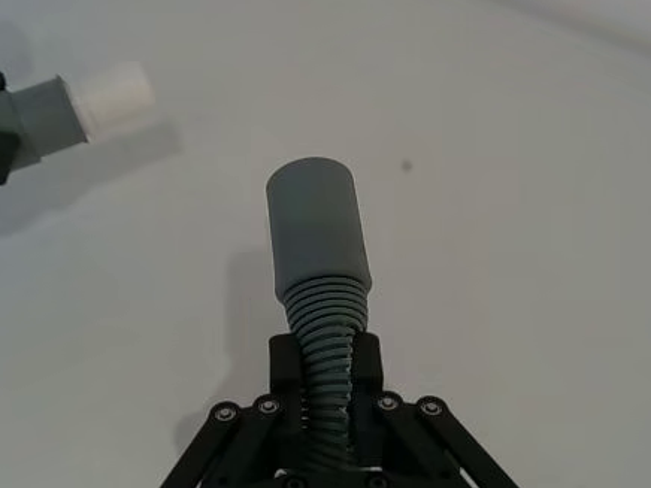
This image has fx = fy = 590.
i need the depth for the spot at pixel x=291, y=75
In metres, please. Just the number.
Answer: 0.278
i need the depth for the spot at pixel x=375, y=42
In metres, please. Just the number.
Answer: 0.290
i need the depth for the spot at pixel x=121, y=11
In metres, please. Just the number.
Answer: 0.304
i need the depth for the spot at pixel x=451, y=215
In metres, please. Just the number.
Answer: 0.236
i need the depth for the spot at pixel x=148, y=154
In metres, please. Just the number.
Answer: 0.254
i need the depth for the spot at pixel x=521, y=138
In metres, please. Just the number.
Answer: 0.254
